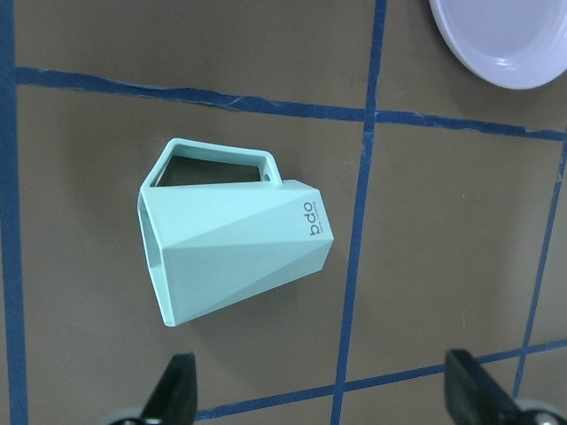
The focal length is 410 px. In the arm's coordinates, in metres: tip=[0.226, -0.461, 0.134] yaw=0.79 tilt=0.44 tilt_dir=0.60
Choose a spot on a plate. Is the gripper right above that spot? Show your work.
Plate: pixel (510, 42)
Where the gripper would land: (247, 290)
Gap right in the image ≈ 0.267 m
Gap up in the image ≈ 0.162 m
Image right, in the arm's axes = (cos(yaw), sin(yaw)) = (cos(0.79), sin(0.79)) = (0.704, 0.710)
Image up, in the arm's axes = (-sin(yaw), cos(yaw)) = (-0.710, 0.704)
Move = gap right * image right + gap up * image up = 0.267 * (0.704, 0.710) + 0.162 * (-0.710, 0.704) = (0.073, 0.304) m
Target = tip + move = (0.226, -0.461) + (0.073, 0.304) = (0.299, -0.157) m
Length of the move = sqrt(0.073^2 + 0.304^2) = 0.313 m
Lined up (within 0.02 m)? 0.313 >= 0.02, so no
